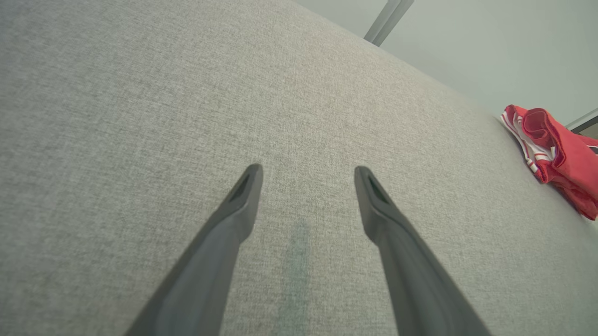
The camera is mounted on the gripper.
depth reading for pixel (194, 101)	0.143 m
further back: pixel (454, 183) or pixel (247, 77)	Pixel (454, 183)
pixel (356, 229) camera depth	0.148 m
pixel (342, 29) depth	0.325 m
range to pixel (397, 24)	0.627 m
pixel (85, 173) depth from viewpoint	0.102 m
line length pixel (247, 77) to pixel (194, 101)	0.048 m
